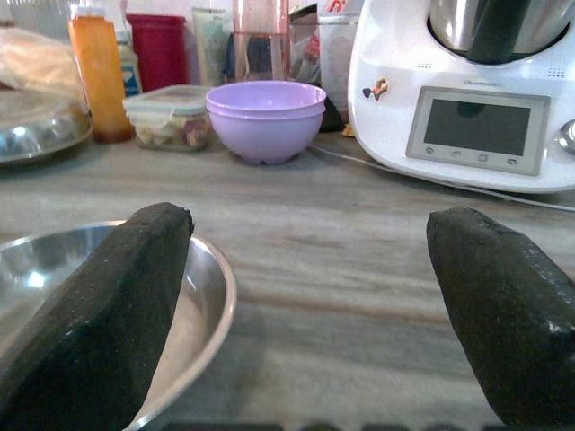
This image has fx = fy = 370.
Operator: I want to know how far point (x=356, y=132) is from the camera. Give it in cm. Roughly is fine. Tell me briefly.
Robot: Around 39 centimeters.
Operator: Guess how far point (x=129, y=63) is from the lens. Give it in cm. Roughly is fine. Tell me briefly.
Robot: Estimated at 59 centimeters.
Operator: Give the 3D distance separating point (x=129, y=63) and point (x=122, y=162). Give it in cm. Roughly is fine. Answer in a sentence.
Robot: It's about 25 centimeters.
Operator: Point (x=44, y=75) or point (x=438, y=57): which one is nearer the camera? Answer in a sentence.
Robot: Point (x=438, y=57) is closer to the camera.
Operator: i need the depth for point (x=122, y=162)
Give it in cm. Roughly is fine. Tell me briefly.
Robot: Depth: 43 centimeters.
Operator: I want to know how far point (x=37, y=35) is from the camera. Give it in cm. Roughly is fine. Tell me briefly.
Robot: Estimated at 51 centimeters.
